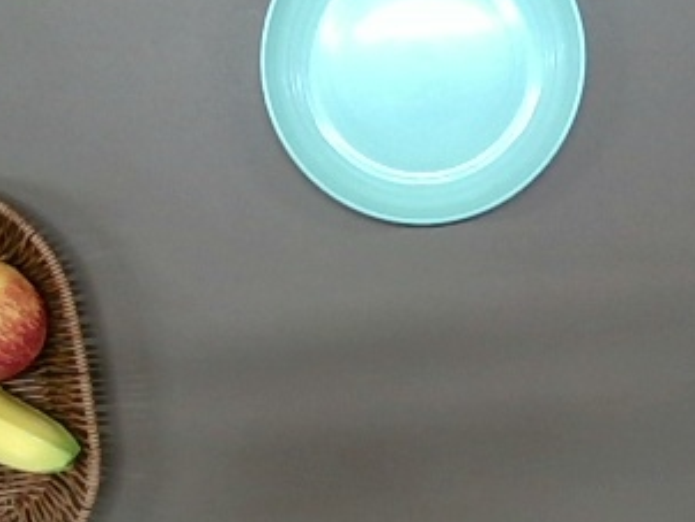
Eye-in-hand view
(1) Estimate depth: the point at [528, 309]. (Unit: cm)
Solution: It's 57.9 cm away.
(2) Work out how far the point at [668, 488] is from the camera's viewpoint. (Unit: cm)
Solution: The camera is 59.0 cm from the point at [668, 488].
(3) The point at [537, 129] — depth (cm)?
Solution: Maybe 55.1 cm.
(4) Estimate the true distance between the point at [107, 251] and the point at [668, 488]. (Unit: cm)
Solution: It comes to 40.3 cm.
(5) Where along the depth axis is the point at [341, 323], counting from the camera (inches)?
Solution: About 23.1 in from the camera.
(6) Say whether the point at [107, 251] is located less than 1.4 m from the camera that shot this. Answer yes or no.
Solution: Yes
